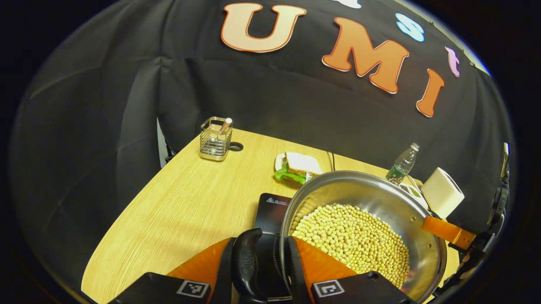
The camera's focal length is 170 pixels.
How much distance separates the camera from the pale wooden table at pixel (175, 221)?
roughly 24.6 cm
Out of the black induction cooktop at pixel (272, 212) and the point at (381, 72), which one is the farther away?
the point at (381, 72)
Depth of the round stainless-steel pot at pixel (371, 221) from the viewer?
roughly 23.0 cm
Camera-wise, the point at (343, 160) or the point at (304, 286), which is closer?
the point at (304, 286)
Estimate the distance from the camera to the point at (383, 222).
roughly 22.9 cm
